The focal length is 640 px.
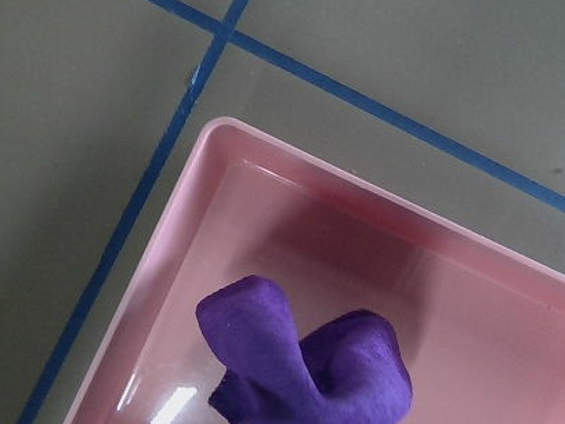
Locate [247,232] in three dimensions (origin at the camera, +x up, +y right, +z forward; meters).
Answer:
(-0.015, -0.024, 0.446)

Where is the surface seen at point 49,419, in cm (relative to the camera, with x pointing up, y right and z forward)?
(-14.3, -16.1, 44.2)

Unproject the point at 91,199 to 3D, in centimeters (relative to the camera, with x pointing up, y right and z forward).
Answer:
(0.9, -13.3, 44.9)

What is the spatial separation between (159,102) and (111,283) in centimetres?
13.1

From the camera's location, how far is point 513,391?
17.51 inches

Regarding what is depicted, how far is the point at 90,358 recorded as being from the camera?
17.52 inches

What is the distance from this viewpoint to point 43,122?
0.451m

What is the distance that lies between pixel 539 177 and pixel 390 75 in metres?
0.130

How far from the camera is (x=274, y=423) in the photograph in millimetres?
291

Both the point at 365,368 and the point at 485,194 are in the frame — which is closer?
the point at 365,368

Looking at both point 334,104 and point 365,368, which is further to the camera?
point 334,104

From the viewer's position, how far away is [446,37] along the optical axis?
458mm

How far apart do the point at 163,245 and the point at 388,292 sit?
0.553ft

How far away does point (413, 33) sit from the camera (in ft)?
1.503

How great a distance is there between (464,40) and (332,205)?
0.153 meters

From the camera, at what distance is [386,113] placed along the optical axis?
1.494 feet

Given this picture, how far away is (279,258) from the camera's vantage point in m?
0.446

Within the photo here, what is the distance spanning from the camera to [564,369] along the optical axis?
1.463 ft

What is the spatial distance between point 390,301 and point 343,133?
124 mm

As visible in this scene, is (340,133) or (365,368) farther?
(340,133)

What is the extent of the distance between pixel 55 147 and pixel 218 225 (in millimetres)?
127
